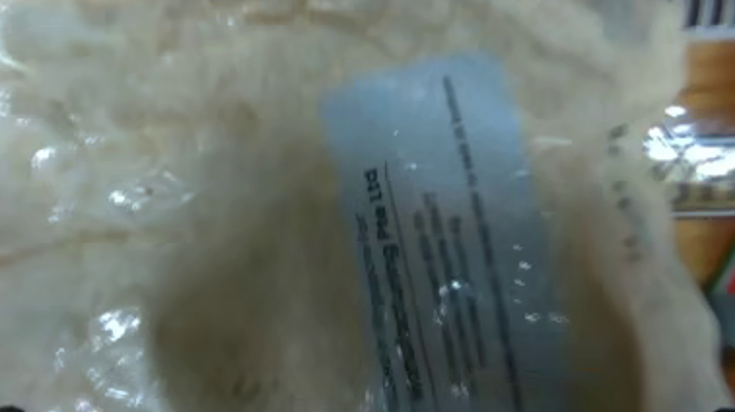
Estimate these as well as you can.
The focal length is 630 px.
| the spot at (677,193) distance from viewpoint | 13 centimeters |
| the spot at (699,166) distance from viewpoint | 12 centimeters |
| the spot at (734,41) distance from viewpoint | 13 centimeters |
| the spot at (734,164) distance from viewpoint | 12 centimeters |
